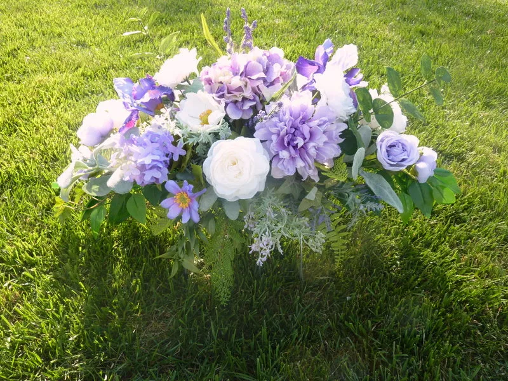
The eucalyptus stem at (406, 94) vs the spot at pixel (67, 293), which is nearer the lens?
Answer: The eucalyptus stem at (406, 94)
Going by depth from the camera, is the spot at pixel (98, 326) the nearer one relative to the white peony at (237, 167)?
Answer: No
Need depth of the purple hydrangea at (247, 80) from the camera.
Answer: 0.872m
How far from the camera would you say the lavender rose at (397, 150) is?
Answer: 0.849m
